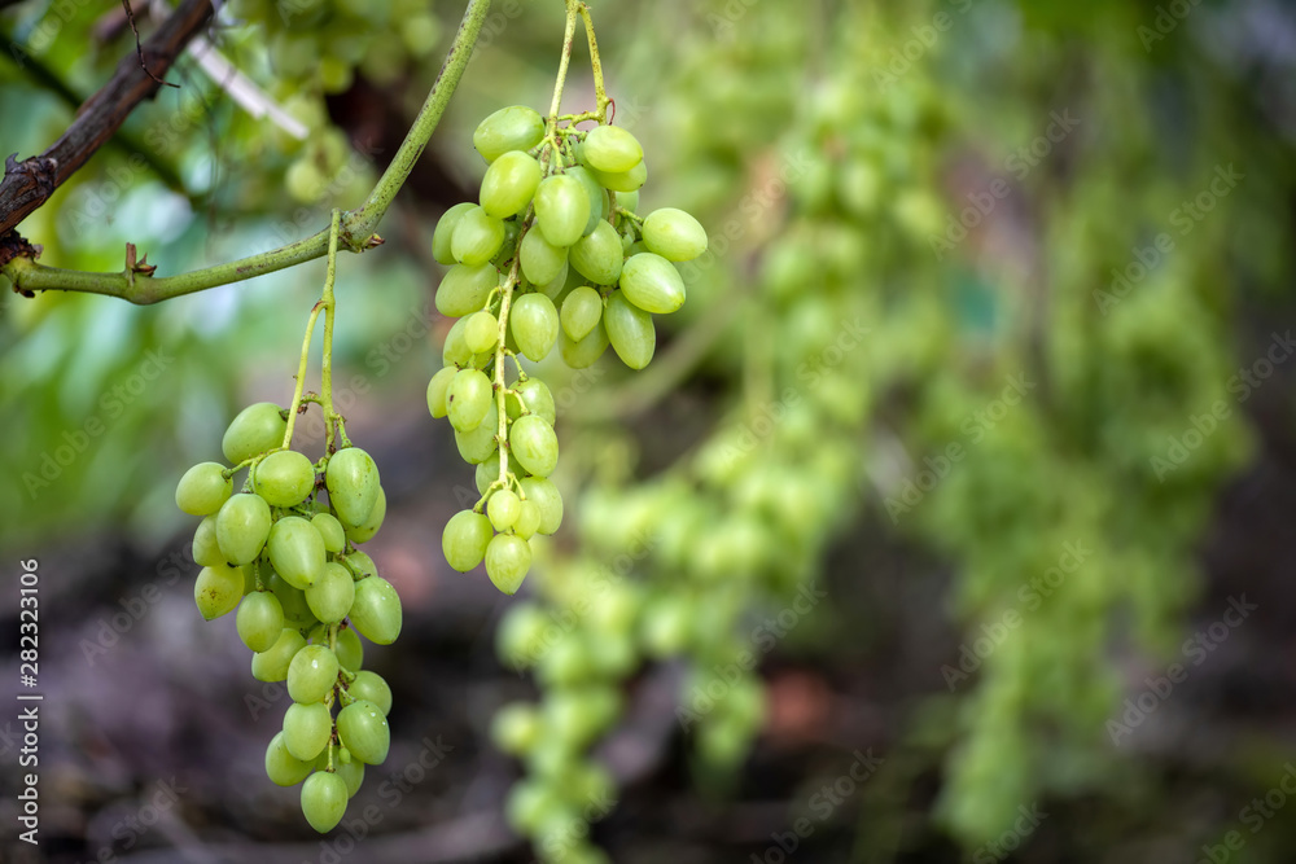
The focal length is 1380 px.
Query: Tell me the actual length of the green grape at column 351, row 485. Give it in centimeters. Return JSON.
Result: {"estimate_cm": 2.6}
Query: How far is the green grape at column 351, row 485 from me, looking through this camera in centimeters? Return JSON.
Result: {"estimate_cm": 47.1}
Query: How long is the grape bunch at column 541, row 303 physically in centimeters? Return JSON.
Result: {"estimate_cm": 16.4}
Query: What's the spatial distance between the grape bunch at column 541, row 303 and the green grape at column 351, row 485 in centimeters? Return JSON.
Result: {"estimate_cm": 9.1}
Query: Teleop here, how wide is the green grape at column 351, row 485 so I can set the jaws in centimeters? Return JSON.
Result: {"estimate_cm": 1.7}
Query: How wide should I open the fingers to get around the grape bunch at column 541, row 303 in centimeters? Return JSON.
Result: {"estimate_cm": 7.8}
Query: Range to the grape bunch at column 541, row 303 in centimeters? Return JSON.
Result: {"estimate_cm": 48.5}
